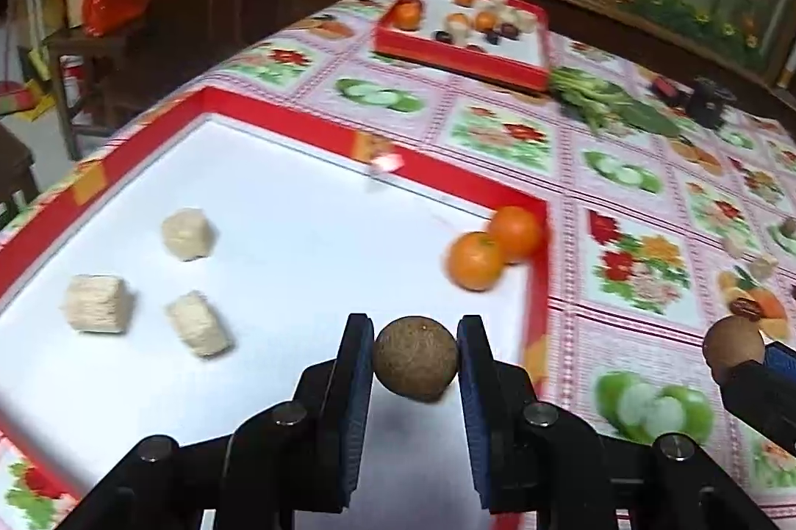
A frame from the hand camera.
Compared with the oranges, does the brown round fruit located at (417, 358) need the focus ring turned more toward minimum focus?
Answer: Yes
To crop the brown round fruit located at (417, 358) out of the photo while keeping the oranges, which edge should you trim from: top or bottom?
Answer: Bottom
